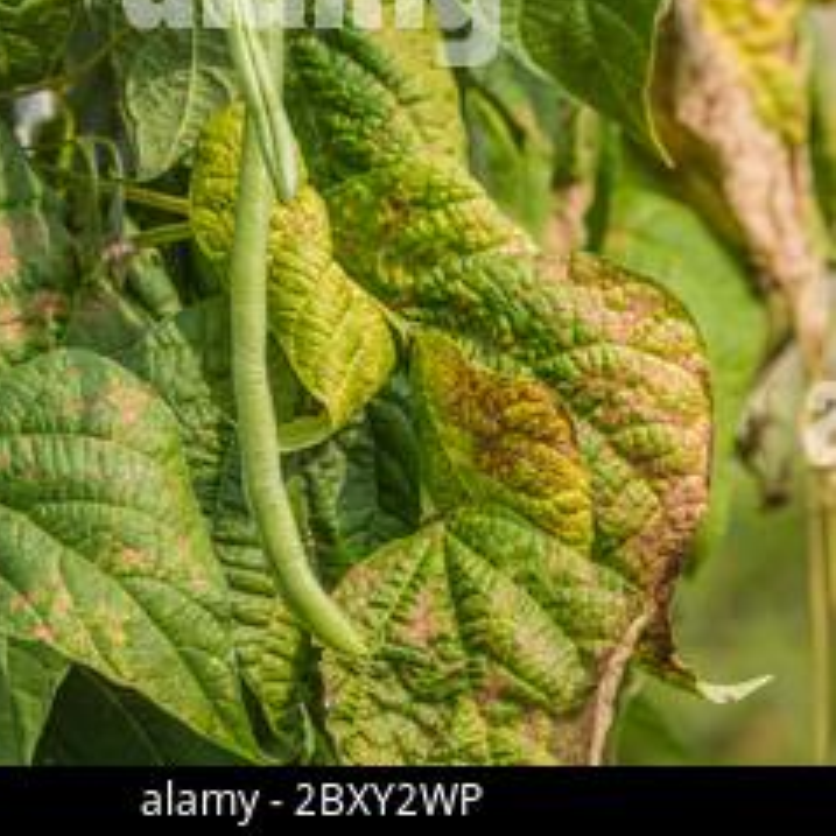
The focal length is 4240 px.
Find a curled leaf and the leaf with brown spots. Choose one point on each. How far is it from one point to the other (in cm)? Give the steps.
Curled leaf: pixel (519, 306), depth ≈ 90.4 cm
Leaf with brown spots: pixel (508, 424), depth ≈ 89.3 cm
Gap across the image ≈ 2.4 cm
Depth gap = 90.4 − 89.3 = 1.1 cm
Distance = √(gap across the image² + depth gap²) = √(2.4² + 1.1²) = 2.6 cm
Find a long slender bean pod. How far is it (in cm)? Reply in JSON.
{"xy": [257, 344], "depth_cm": 83.5}
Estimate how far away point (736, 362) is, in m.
1.161
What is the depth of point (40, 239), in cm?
91.6
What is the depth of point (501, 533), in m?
0.891
